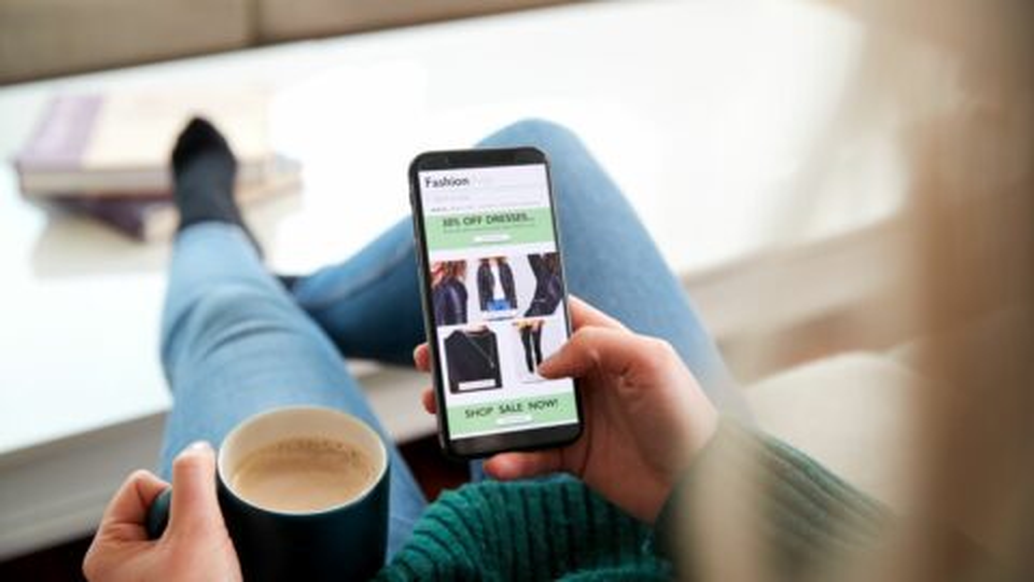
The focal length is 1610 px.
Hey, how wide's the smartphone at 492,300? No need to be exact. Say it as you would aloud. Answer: seventy millimetres
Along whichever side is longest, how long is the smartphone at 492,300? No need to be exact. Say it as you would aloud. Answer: one hundred fifty millimetres
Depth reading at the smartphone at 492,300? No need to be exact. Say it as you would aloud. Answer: eight hundred one millimetres
